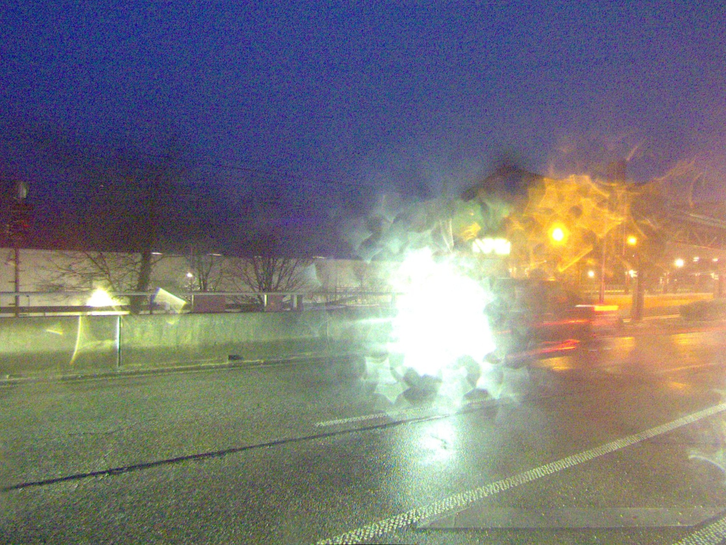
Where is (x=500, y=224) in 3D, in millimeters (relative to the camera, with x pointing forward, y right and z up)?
(33484, 10358, 3470)

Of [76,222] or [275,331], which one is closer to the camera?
[275,331]

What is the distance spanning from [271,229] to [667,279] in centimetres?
4890

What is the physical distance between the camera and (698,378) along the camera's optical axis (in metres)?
6.64

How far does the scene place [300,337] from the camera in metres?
8.38

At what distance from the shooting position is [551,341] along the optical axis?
7.14m

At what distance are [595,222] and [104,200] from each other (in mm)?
24141

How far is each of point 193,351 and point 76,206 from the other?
77.7ft

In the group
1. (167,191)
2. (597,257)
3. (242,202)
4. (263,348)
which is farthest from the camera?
(167,191)

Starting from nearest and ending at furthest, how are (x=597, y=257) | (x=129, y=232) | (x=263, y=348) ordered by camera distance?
1. (x=263, y=348)
2. (x=597, y=257)
3. (x=129, y=232)

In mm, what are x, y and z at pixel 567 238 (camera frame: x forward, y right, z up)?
(14861, 6856, 1087)

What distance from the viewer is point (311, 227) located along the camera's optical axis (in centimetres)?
3012

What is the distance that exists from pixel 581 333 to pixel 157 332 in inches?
280

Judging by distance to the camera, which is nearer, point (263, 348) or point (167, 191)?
point (263, 348)

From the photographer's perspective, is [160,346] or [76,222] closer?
[160,346]

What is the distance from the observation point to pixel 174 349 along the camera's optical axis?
738 cm

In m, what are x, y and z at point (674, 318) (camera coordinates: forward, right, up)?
(15.25, 10.78, -1.53)

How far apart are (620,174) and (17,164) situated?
56.6 feet

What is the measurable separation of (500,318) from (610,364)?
2.67 m

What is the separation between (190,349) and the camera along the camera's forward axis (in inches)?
291

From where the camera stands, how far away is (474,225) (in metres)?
32.1

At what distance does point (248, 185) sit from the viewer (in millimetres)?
31214

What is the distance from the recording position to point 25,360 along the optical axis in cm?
638
